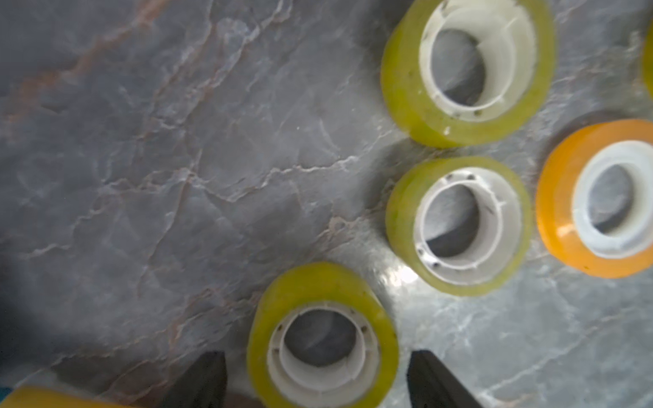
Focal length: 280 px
[INFO] depth of the surface at <601, 123> (cm): 10.8
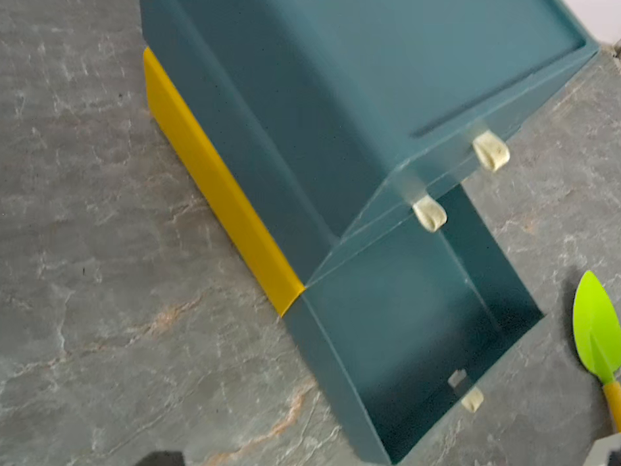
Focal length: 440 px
[INFO] depth of the surface at <437, 152> (cm): 19.4
